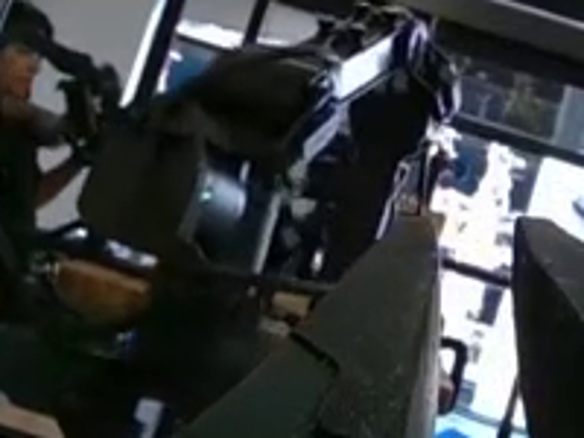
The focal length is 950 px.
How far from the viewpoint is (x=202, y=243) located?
19.77 inches

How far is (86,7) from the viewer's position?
163.56 inches

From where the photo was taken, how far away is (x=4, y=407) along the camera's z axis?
0.943 meters

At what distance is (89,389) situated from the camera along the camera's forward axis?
1.662 feet

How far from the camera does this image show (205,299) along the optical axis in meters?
0.515

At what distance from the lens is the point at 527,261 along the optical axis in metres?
0.093

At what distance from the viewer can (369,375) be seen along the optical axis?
2.78 inches

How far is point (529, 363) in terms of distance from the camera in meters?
0.093

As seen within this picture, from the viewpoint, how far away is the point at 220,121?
52.8cm

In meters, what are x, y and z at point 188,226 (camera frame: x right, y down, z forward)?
(-0.048, 0.002, 0.470)
